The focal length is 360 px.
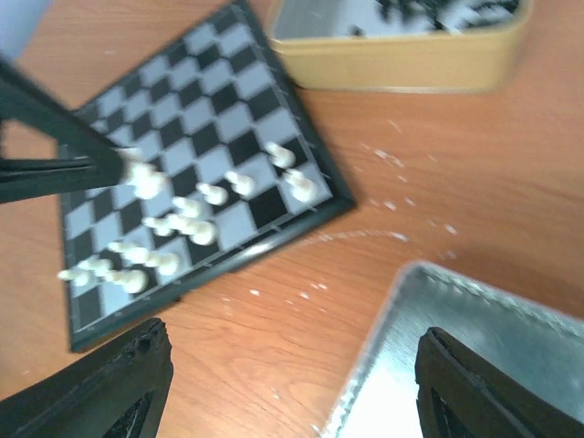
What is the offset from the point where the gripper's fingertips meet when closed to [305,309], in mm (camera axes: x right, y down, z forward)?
(9, 35, 166)

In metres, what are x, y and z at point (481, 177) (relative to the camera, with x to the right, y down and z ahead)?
(0.131, -0.027, 0.245)

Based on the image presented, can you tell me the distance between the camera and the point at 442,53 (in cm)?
23.8

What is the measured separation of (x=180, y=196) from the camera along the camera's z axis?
319 mm

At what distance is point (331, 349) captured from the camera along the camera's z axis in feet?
0.805

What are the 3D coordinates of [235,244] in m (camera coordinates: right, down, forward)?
(-0.044, 0.021, 0.281)

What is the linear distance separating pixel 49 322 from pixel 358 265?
1.027 feet

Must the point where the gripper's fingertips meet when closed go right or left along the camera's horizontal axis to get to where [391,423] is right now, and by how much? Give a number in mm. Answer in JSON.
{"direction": "right", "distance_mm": 59}

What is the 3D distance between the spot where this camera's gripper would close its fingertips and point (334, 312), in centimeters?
16.4

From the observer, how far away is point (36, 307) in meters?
0.366

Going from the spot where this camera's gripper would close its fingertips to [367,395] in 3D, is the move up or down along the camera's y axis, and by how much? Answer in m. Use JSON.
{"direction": "down", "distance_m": 0.080}

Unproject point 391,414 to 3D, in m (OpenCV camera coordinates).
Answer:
(0.061, 0.121, 0.217)

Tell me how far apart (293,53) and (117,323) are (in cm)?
26.7

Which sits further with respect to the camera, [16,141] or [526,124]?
[16,141]

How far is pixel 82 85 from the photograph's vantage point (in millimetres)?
471

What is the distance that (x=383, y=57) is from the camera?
10.14 inches

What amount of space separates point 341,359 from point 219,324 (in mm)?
101

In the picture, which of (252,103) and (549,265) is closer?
(549,265)

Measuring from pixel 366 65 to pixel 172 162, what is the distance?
0.192m

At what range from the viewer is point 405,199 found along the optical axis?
0.260 metres

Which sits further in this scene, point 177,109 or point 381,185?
point 177,109

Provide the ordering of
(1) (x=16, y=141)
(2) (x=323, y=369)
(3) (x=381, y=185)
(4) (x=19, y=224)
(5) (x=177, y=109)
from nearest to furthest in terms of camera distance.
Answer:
(2) (x=323, y=369)
(3) (x=381, y=185)
(5) (x=177, y=109)
(4) (x=19, y=224)
(1) (x=16, y=141)

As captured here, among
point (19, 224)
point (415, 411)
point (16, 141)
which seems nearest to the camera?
point (415, 411)

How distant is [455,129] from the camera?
263mm

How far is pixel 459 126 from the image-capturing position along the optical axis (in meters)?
0.262

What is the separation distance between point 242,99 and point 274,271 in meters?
0.162

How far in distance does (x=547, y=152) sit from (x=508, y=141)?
2.4 cm
